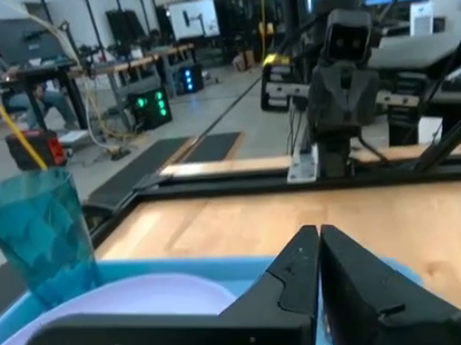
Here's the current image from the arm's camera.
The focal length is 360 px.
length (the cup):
14.5 cm
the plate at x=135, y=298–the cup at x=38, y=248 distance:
10.9 cm
